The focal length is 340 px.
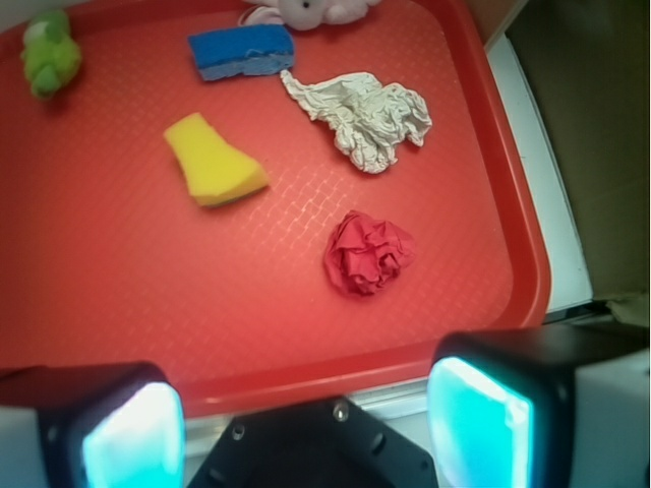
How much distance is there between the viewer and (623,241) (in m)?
0.195

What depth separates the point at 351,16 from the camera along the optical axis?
0.750ft

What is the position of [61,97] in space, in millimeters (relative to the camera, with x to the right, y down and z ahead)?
(-174, -107, 220)

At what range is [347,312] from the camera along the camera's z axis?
20.9cm

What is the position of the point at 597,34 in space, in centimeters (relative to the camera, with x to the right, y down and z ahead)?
(17.7, -13.2, 17.9)

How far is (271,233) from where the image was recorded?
0.702 feet

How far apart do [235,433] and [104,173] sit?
0.181 meters

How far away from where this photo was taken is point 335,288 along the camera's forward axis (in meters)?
0.211

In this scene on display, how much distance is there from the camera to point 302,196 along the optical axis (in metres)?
0.219

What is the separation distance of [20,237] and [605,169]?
38.2cm

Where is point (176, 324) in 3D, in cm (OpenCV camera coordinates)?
(-8.1, 4.6, 20.3)

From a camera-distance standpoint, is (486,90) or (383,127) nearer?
(383,127)

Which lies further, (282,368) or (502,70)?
(502,70)

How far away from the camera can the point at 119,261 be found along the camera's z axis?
0.206 metres

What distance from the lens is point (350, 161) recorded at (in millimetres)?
224

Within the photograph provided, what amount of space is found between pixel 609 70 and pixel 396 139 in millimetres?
137

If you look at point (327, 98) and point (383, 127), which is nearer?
point (383, 127)

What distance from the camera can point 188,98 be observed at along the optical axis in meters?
0.225

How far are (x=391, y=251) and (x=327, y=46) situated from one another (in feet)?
0.533

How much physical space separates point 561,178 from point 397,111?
0.139 meters

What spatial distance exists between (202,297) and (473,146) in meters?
0.210
